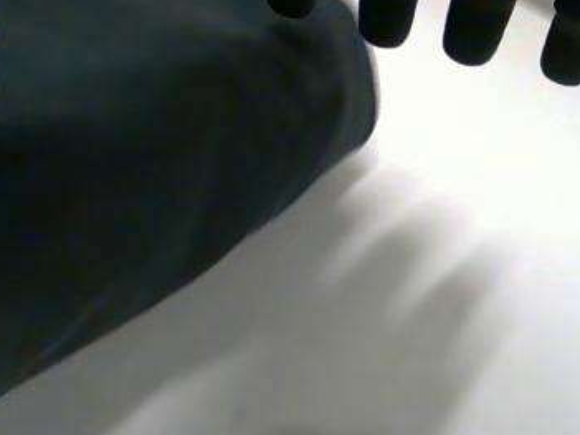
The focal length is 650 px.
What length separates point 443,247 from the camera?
0.792ft

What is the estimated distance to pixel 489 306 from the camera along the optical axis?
222mm

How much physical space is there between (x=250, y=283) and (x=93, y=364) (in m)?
0.06

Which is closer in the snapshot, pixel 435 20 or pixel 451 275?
pixel 451 275

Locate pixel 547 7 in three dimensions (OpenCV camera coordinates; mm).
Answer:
(219, -177, 579)

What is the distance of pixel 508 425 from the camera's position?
18.1cm

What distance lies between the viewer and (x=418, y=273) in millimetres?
224

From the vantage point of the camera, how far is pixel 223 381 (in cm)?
16.3

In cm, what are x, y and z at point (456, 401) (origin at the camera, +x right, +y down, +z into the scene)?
(4.7, 5.2, 18.3)

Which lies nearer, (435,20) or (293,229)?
(293,229)

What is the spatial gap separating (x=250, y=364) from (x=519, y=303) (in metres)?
0.11

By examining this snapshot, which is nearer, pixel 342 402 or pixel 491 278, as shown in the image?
pixel 342 402

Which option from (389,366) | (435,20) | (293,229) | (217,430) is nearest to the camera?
(217,430)

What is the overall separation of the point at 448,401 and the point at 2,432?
117 mm

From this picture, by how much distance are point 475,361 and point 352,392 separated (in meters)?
0.05

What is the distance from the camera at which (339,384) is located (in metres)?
0.17

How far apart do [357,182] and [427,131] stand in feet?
0.24

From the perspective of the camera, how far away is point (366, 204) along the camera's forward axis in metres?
0.25

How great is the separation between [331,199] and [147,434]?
0.402 ft

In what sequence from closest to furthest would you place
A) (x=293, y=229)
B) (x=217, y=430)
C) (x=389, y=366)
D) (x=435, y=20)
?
(x=217, y=430)
(x=389, y=366)
(x=293, y=229)
(x=435, y=20)

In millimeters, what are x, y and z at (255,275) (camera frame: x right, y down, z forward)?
(-11, 18, 198)

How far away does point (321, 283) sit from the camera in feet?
0.67

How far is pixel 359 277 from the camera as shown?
0.697 feet
